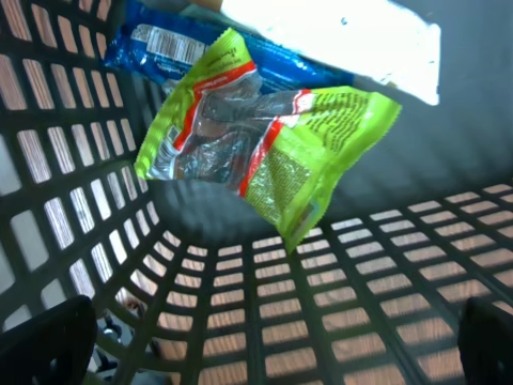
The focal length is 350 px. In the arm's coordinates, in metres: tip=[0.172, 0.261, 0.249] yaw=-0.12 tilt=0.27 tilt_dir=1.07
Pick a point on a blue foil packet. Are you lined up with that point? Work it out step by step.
Blue foil packet: pixel (160, 43)
Where the gripper would land: (247, 184)
Error right in the image ≈ -0.060 m
Error up in the image ≈ 0.104 m
Image right, in the arm's axes = (cos(yaw), sin(yaw)) = (cos(-0.12), sin(-0.12)) = (0.993, -0.120)
Image up, in the arm's axes = (-sin(yaw), cos(yaw)) = (0.120, 0.993)
Move = error right * image right + error up * image up = -0.060 * (0.993, -0.120) + 0.104 * (0.120, 0.993) = (-0.047, 0.110) m
Target = tip + move = (0.172, 0.261) + (-0.047, 0.110) = (0.125, 0.371) m
Length of the move = sqrt((-0.047)^2 + 0.110^2) = 0.120 m
Lined up (within 0.02 m)? 0.120 >= 0.02, so no
